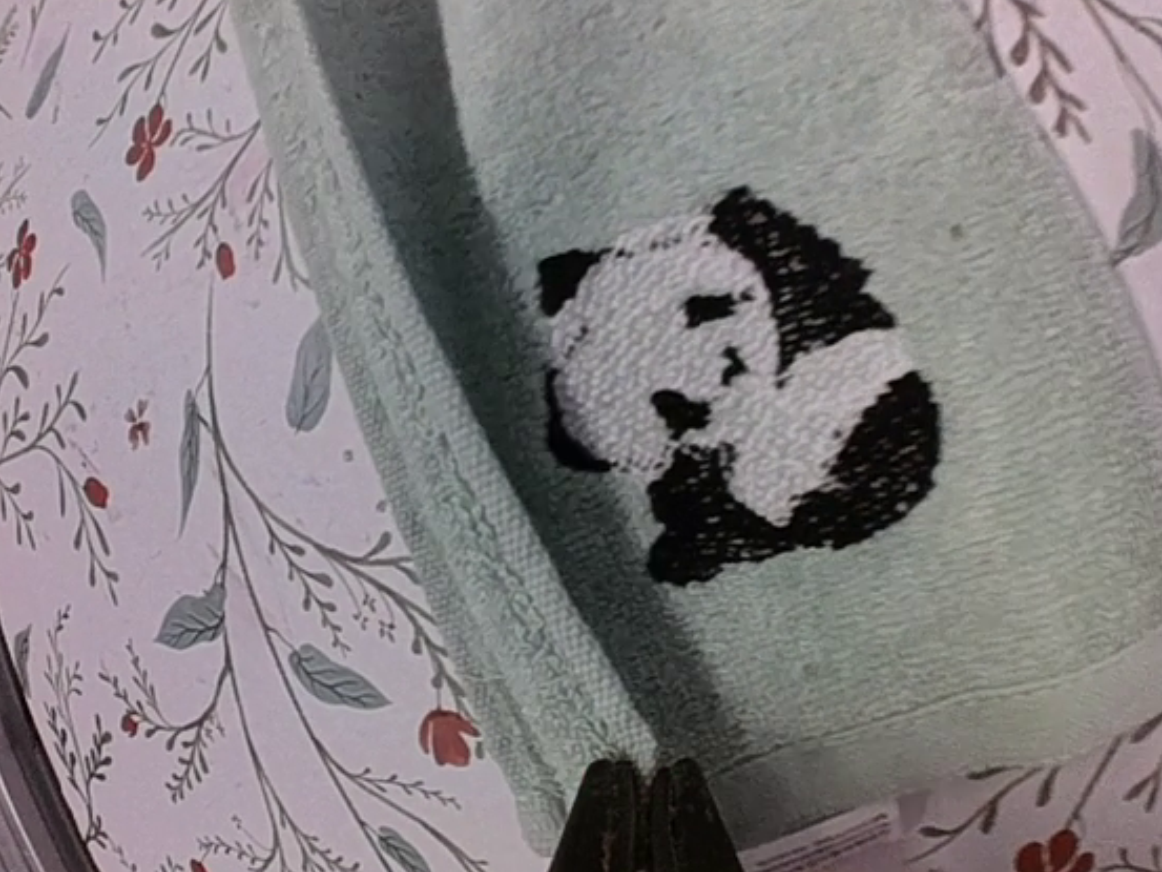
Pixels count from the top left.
camera depth of the panda at pixel 728,368 = 10.7cm.
true width of the panda at pixel 728,368 = 5.6cm.
